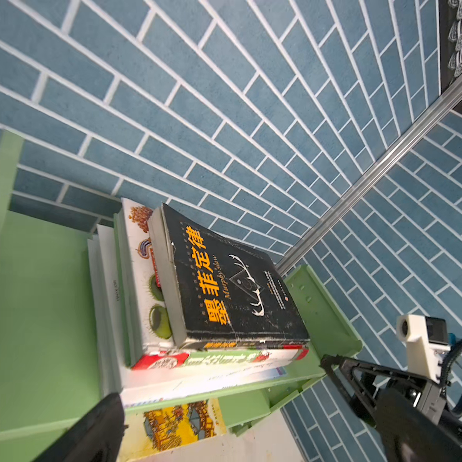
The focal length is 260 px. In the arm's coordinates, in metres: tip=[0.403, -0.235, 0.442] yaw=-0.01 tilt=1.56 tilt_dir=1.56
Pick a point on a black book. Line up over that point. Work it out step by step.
Black book: at (230, 303)
Spot straight below the gripper: below the image
Offset right in the image ≈ 0.040 m
Offset up in the image ≈ 0.161 m
Image right, in the arm's axes = (cos(yaw), sin(yaw)) = (cos(-0.01), sin(-0.01)) = (1.000, -0.010)
Image up, in the arm's axes = (-sin(yaw), cos(yaw)) = (0.010, 1.000)
Move = offset right · image right + offset up · image up = 0.040 · (1.000, -0.010) + 0.161 · (0.010, 1.000) = (0.042, 0.161) m
Target = tip + move = (0.403, -0.235) + (0.042, 0.161) = (0.445, -0.074) m
Length of the move = √(0.042² + 0.161²) = 0.166 m
Already lined up (within 0.02 m)? 0.166 ≥ 0.02, so no
